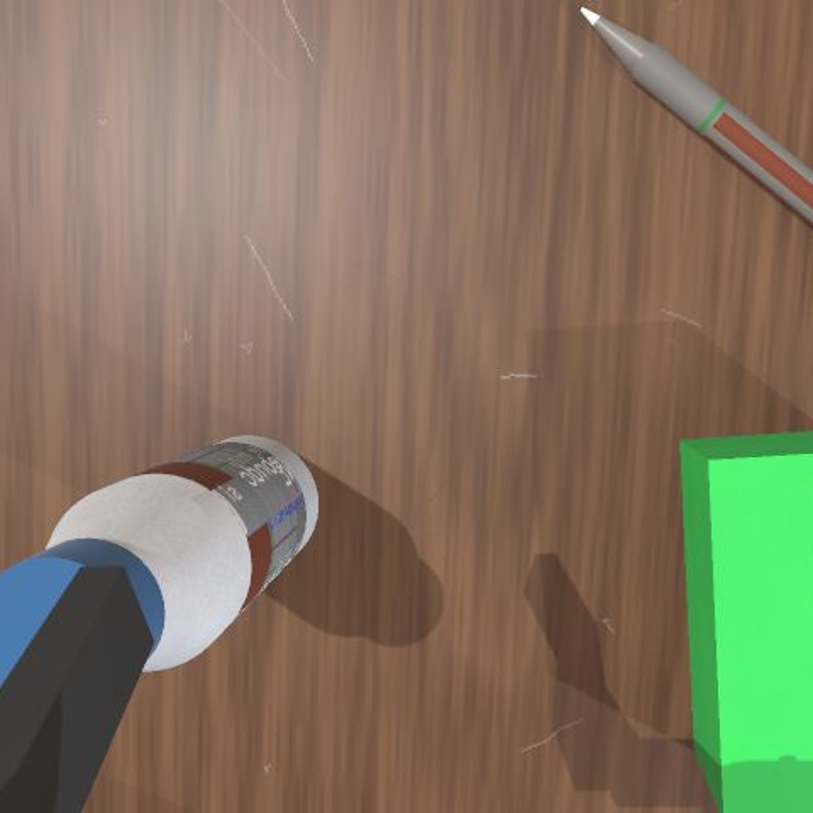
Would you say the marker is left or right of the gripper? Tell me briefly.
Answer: Right, no doubt.
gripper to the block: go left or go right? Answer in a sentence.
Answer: It's right for the block.
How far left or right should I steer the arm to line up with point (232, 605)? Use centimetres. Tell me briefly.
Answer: Just about 6.0 cm to the left.
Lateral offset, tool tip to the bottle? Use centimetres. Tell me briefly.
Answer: Looks like 6.9 cm to the left.
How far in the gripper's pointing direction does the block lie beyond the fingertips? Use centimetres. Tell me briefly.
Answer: 6.7 cm from the fingertips.
